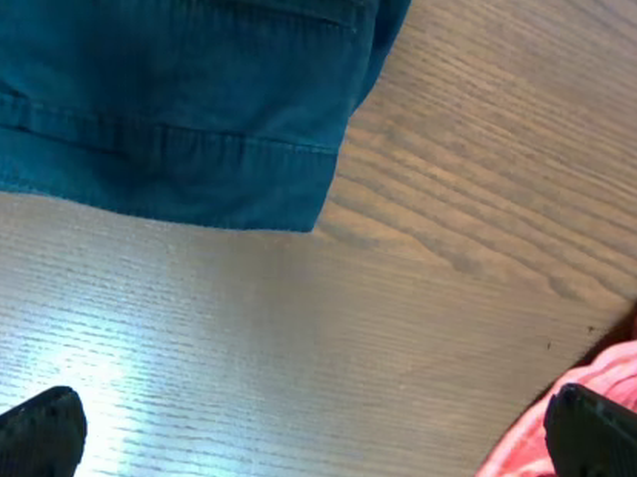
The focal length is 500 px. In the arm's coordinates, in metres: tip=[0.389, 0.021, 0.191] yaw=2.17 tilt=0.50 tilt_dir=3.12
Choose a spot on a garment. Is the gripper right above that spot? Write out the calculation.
Garment: at (137, 86)
Where the gripper would land: (210, 273)
Offset right in the image: about -0.036 m
Offset up in the image: about 0.083 m
Image right, in the arm's axes = (cos(yaw), sin(yaw)) = (cos(2.17), sin(2.17)) = (-0.564, 0.826)
Image up, in the arm's axes = (-sin(yaw), cos(yaw)) = (-0.826, -0.564)
Move = offset right * image right + offset up * image up = -0.036 * (-0.564, 0.826) + 0.083 * (-0.826, -0.564) = (-0.048, -0.077) m
New position = tip + move = (0.389, 0.021) + (-0.048, -0.077) = (0.341, -0.056) m
Length of the move = sqrt((-0.048)^2 + (-0.077)^2) = 0.091 m
Lined up (within 0.02 m)? 0.091 >= 0.02, so no
